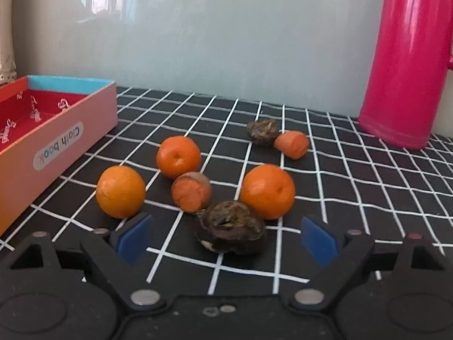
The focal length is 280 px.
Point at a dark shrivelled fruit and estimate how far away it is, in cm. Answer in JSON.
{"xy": [232, 228], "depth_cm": 17.2}
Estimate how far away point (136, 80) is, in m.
0.531
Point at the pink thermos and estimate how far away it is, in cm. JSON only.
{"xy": [418, 32], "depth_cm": 31.0}
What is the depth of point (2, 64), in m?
0.465
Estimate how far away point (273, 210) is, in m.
0.204
